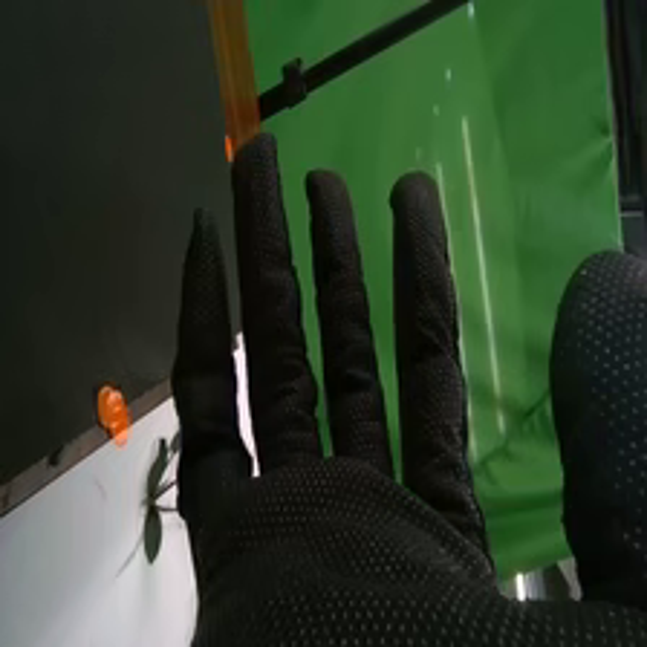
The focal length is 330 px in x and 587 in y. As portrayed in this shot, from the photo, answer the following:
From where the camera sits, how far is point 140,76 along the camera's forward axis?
242 mm

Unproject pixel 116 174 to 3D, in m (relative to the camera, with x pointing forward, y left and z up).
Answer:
(0.209, 0.135, 0.053)

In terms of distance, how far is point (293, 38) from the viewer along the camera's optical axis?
4.087ft

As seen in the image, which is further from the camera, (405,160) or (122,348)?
(405,160)

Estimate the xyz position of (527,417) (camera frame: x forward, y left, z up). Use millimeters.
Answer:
(1231, -762, -206)

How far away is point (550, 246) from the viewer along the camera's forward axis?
1.190 meters

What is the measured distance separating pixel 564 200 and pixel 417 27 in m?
1.026

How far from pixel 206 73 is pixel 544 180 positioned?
126.3cm

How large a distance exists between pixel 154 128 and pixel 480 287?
123.0cm

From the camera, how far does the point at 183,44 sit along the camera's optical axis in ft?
1.006

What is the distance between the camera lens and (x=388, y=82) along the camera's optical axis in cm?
129.9

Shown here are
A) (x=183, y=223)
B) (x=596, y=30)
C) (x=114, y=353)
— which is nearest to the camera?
(x=114, y=353)

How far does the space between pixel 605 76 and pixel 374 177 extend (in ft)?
2.712

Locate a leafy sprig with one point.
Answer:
(154, 506)

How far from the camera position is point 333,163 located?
1.340m

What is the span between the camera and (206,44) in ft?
1.156

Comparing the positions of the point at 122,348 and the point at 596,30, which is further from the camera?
the point at 596,30

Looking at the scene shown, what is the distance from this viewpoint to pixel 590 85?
1.151m
